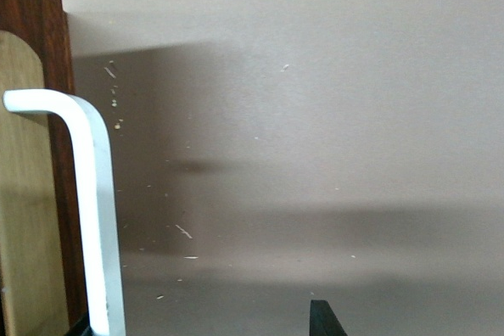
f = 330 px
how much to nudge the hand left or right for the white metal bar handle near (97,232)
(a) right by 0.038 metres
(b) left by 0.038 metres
b
